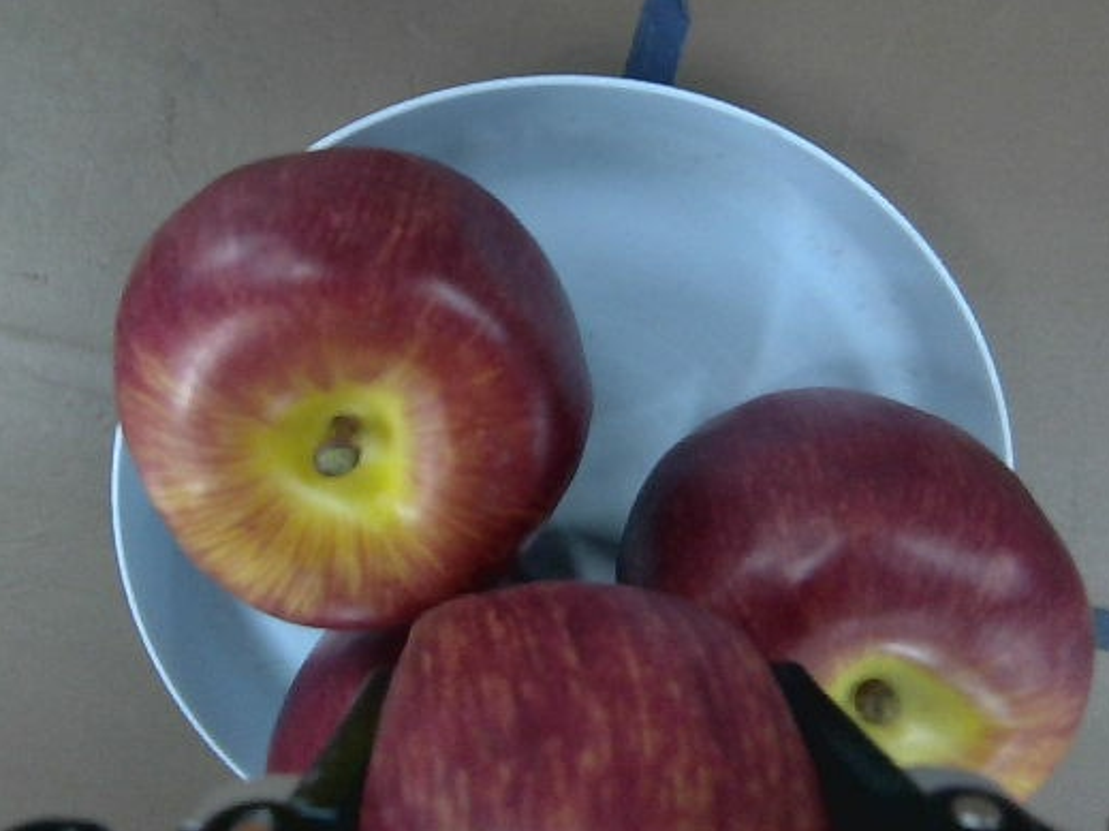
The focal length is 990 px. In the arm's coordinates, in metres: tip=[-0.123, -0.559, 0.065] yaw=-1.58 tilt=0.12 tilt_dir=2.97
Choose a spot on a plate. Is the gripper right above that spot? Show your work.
Plate: pixel (731, 265)
Where the gripper would land: (571, 549)
Gap right in the picture ≈ 0.033 m
Gap up in the picture ≈ 0.064 m
Picture right, in the arm's axes = (cos(yaw), sin(yaw)) = (cos(-1.58), sin(-1.58)) = (-0.009, -1.000)
Picture up, in the arm's axes = (-sin(yaw), cos(yaw)) = (1.000, -0.009)
Move = gap right × picture right + gap up × picture up = 0.033 × (-0.009, -1.000) + 0.064 × (1.000, -0.009) = (0.064, -0.034) m
Target = tip + move = (-0.123, -0.559) + (0.064, -0.034) = (-0.059, -0.593) m
Distance to move = √(0.064² + (-0.034)²) = 0.072 m
Lined up (within 0.02 m)? 0.072 ≥ 0.02, so no
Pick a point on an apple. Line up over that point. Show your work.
Apple: pixel (351, 379)
Where the gripper would land: (571, 549)
Gap right in the picture ≈ -0.034 m
Gap up in the picture ≈ 0.058 m
Picture right, in the arm's axes = (cos(yaw), sin(yaw)) = (cos(-1.58), sin(-1.58)) = (-0.009, -1.000)
Picture up, in the arm's axes = (-sin(yaw), cos(yaw)) = (1.000, -0.009)
Move = gap right × picture right + gap up × picture up = -0.034 × (-0.009, -1.000) + 0.058 × (1.000, -0.009) = (0.058, 0.033) m
Target = tip + move = (-0.123, -0.559) + (0.058, 0.033) = (-0.065, -0.526) m
Distance to move = √(0.058² + 0.033²) = 0.067 m
Lined up before moving (within 0.02 m)? 0.067 ≥ 0.02, so no
